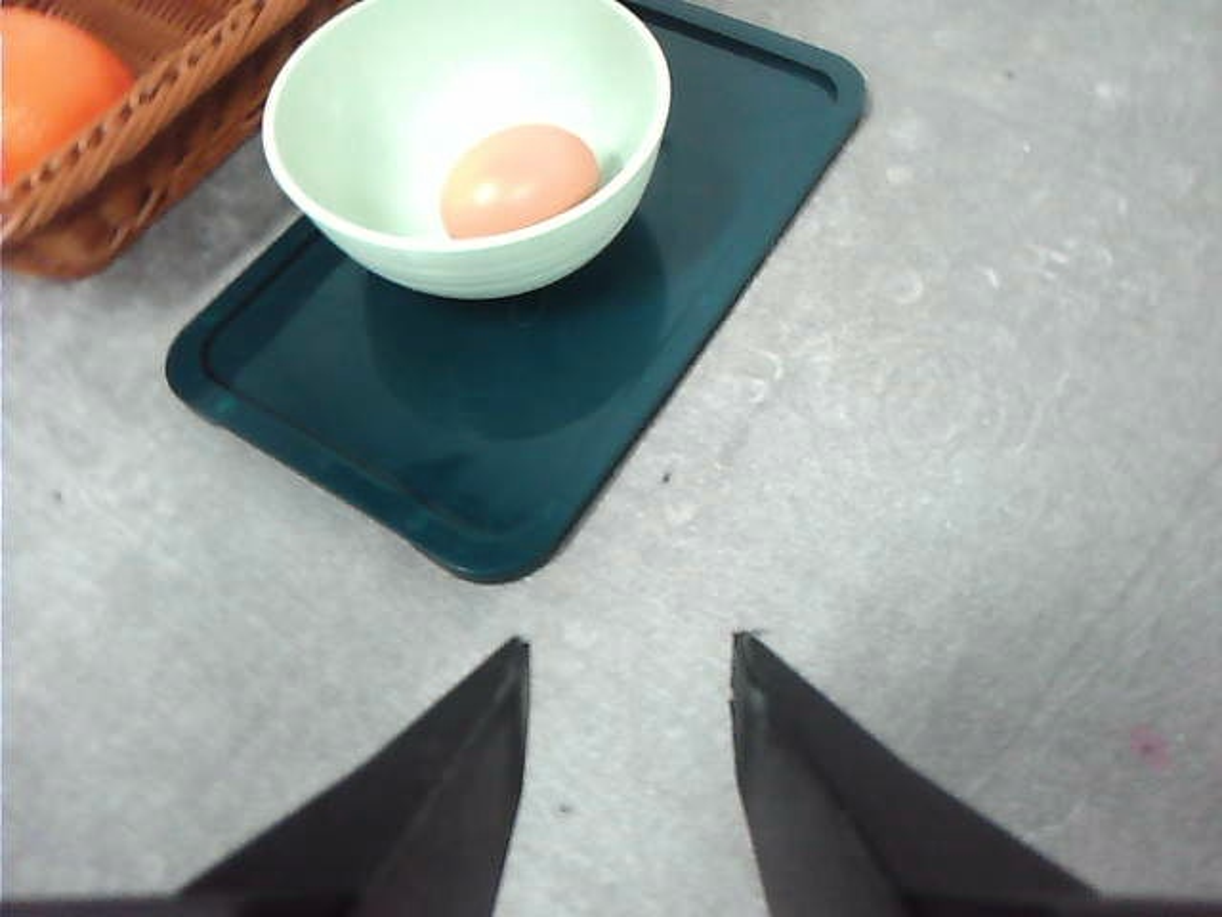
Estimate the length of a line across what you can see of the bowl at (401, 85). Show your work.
True size: about 12.4 cm
Edge pixels: (266, 149), (657, 149)
Size in pixels = 657 - 266 = 391 px
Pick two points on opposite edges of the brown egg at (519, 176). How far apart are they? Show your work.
True size: about 5.5 cm
Edge pixels: (441, 203), (591, 152)
Size in pixels = sqrt((591 - 441)^2 + (203 - 152)^2) = 158 px
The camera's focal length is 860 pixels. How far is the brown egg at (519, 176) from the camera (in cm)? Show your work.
Distance from the camera = focal length * true size / size in pixels = 860 * 5.5 / 158 = 29.9 cm
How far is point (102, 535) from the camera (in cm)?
28.3
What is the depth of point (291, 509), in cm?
28.5
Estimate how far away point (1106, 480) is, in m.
0.28
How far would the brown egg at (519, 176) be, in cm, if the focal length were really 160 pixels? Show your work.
Distance from the camera = focal length * true size / size in pixels = 160 * 5.5 / 158 = 5.6 cm
